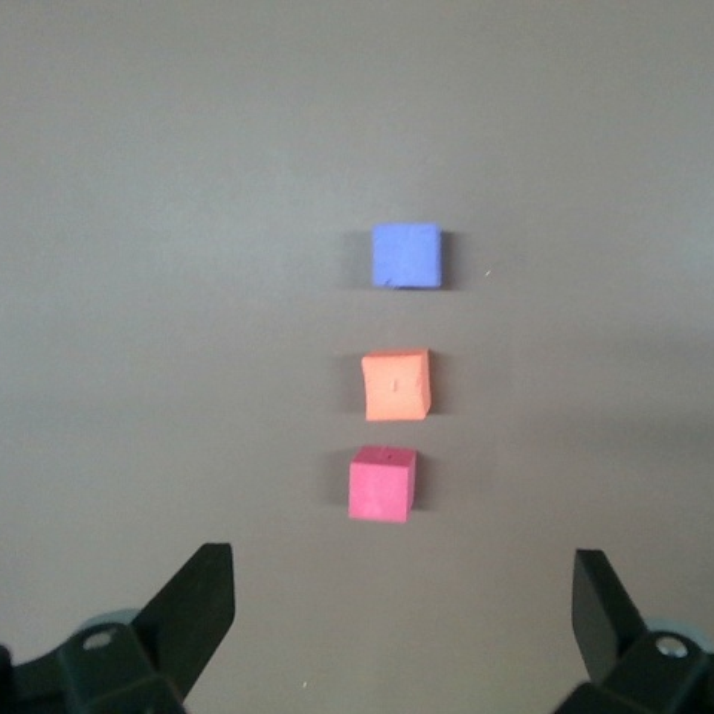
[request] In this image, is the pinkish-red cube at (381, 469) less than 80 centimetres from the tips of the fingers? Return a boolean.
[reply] True
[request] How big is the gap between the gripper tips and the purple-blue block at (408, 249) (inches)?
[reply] The gap is 16.5 inches.
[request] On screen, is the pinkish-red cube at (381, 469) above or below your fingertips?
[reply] In the picture, the pinkish-red cube at (381, 469) is above the fingertips.
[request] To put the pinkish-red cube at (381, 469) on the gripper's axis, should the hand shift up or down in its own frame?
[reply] Move down.
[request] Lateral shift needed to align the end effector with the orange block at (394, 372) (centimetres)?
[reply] My estimate is 3.6 centimetres left.
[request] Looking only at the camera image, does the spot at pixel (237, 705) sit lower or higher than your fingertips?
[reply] In the camera image, the spot at pixel (237, 705) appears lower than the fingertips.
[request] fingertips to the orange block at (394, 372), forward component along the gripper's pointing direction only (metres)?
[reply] Still 0.413 metres.
